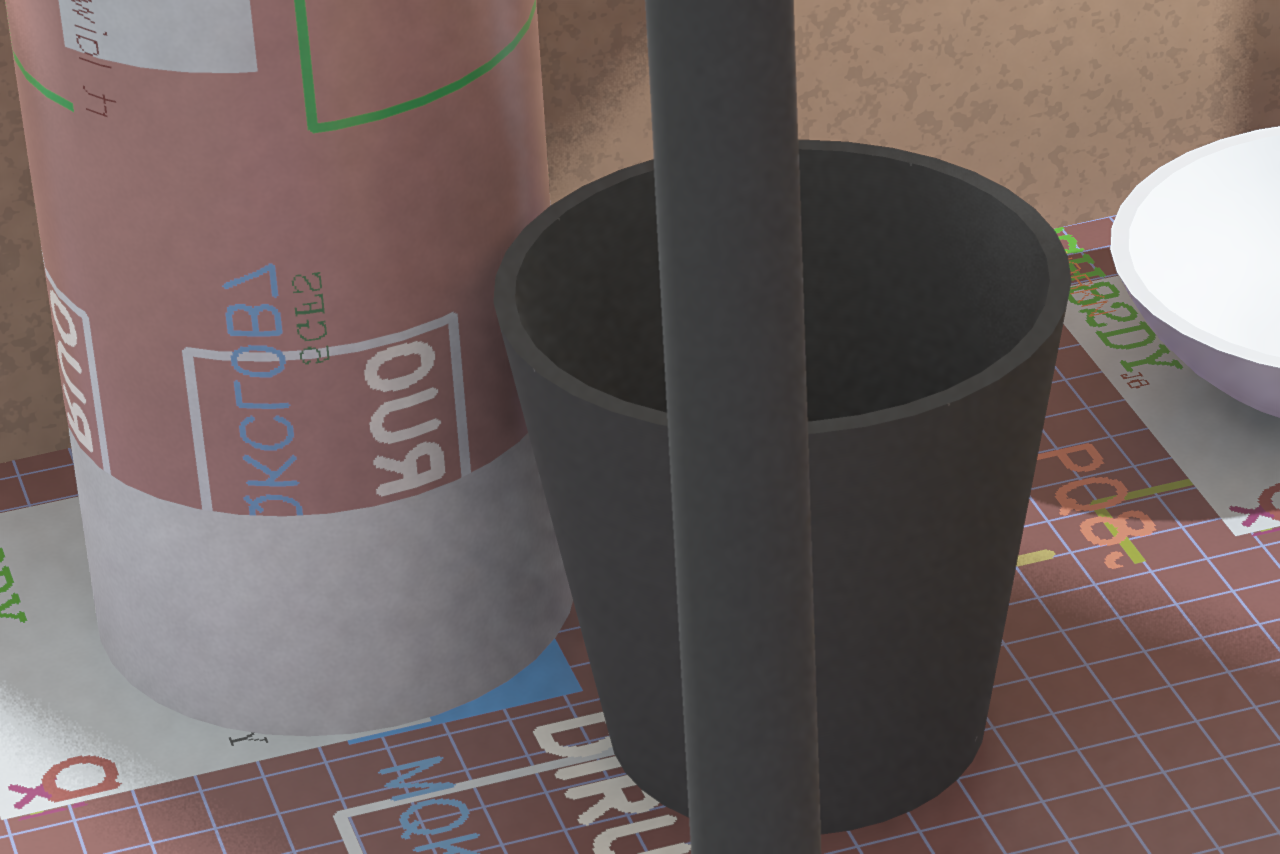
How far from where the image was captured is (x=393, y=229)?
0.578 m

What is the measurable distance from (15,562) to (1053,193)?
0.649 feet

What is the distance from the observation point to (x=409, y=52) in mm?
566

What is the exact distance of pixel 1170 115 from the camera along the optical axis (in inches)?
28.90

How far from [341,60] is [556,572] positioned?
0.107 meters

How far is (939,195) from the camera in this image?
1.976 ft

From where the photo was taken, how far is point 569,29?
68.4cm

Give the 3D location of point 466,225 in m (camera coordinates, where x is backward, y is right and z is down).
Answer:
(-0.587, -0.025, -0.029)

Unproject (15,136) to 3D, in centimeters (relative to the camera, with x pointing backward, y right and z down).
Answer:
(-66.0, -10.0, -4.6)

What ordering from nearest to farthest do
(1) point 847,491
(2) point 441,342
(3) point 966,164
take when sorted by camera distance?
(1) point 847,491, (2) point 441,342, (3) point 966,164

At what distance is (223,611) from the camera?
612 millimetres

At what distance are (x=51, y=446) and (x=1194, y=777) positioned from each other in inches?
8.12

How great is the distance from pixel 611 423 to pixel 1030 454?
6.3 cm

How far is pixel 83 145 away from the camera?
577 millimetres

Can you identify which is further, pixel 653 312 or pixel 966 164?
pixel 966 164

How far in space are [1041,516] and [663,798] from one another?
94 millimetres

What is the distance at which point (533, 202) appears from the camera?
0.602 metres

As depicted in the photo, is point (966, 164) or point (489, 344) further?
point (966, 164)

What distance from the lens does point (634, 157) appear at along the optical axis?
0.701 m

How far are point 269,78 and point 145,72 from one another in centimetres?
1.7

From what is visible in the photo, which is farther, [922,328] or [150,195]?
[922,328]

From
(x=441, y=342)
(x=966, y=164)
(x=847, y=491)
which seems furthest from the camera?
(x=966, y=164)

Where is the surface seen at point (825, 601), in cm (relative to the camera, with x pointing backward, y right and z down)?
(-56.4, 2.5, 2.4)
